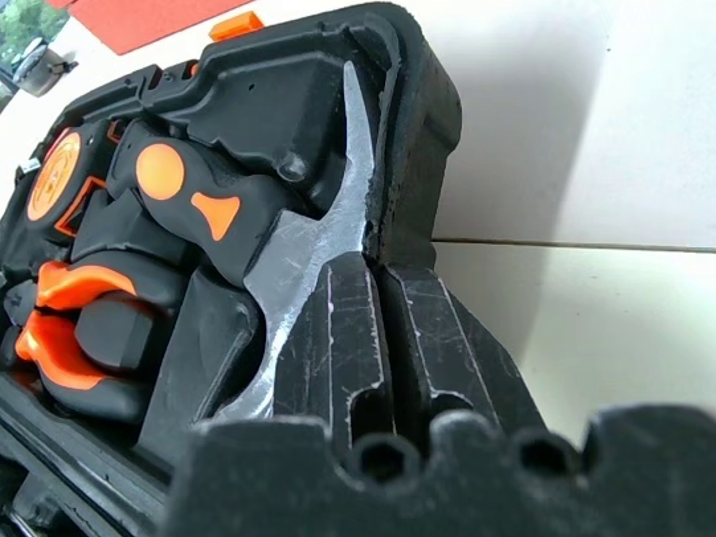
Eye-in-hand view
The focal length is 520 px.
The distance from the camera to the spot at (535, 412) is 64 millimetres.
The distance from the camera to the spot at (556, 275) is 130 millimetres.
The distance from the camera to the spot at (88, 278) is 169 millimetres.
